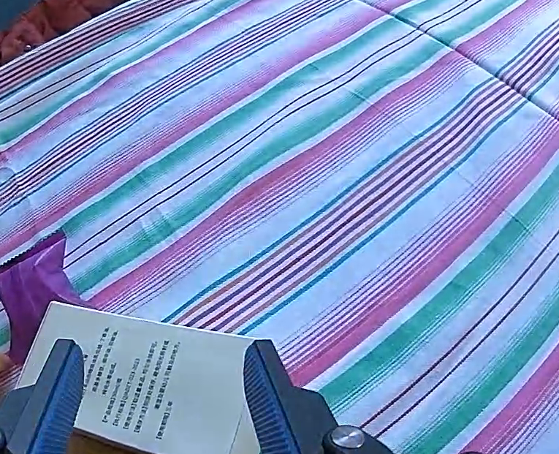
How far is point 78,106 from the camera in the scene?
13.24 inches

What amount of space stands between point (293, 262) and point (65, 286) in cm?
12.5

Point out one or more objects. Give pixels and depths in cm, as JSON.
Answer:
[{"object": "white carton", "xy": [151, 392], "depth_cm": 14.9}]

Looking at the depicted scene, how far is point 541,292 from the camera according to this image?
200mm

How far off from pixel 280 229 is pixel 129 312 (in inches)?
3.66

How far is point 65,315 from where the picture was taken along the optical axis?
17.2 cm

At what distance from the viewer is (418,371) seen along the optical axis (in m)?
0.190

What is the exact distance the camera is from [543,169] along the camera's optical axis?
24.3 cm

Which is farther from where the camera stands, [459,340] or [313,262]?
[313,262]

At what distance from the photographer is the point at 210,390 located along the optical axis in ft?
0.486

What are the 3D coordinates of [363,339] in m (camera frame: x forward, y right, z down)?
(0.203, 0.041, 0.051)

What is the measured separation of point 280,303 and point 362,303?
1.62 inches

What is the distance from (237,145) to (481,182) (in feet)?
0.506

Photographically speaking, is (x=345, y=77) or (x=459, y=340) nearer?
(x=459, y=340)

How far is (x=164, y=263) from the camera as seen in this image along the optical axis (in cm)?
24.1

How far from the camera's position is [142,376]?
0.503ft

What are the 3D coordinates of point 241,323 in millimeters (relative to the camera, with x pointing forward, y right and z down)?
(217, -18, 47)

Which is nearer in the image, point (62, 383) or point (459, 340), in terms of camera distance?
point (62, 383)
